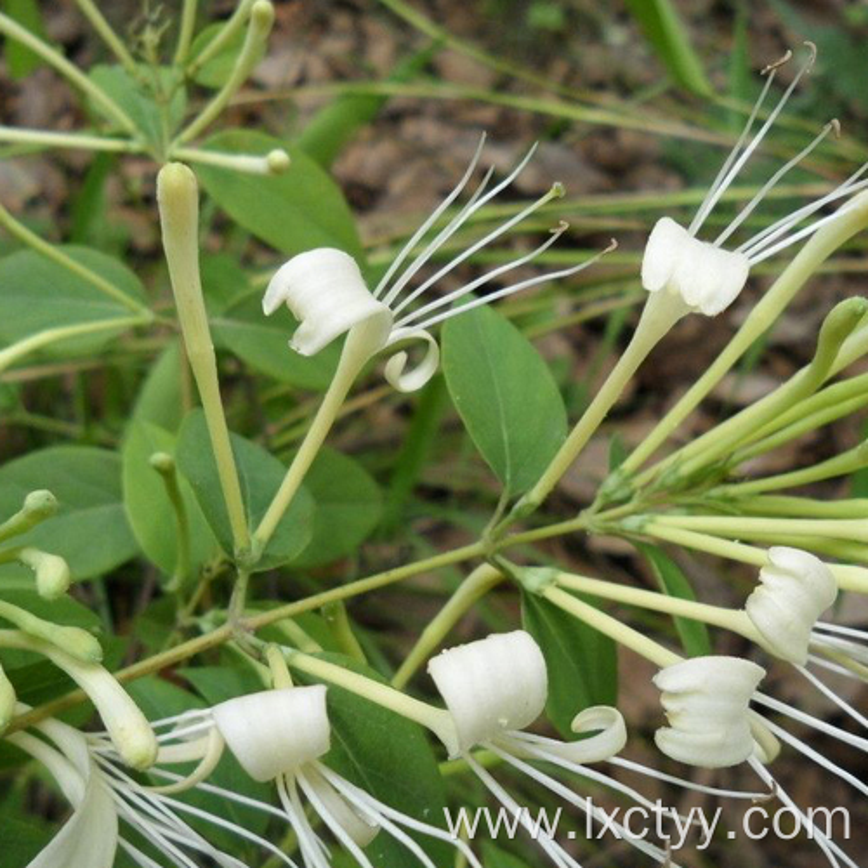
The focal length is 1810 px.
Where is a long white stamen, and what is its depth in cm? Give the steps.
Location: (514, 289)
Edge pixels: (414, 327), (617, 245)
Size in pixels = sqrt((617 - 414)**2 + (327 - 245)**2) = 219 px
Actual size ~ 2.2 cm
Distance from the camera = focal length * actual size / size in pixels = 1810 * 2.2 / 219 = 18.2 cm
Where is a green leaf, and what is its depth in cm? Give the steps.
Location: (504, 396)
Edge pixels: (467, 313), (537, 478)
Size in pixels = sqrt((537 - 467)**2 + (478 - 313)**2) = 179 px
Actual size ~ 1.9 cm
Distance from the camera = focal length * actual size / size in pixels = 1810 * 1.9 / 179 = 19.2 cm
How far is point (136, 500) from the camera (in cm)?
20.4
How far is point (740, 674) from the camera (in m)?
0.151
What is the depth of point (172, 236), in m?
0.156
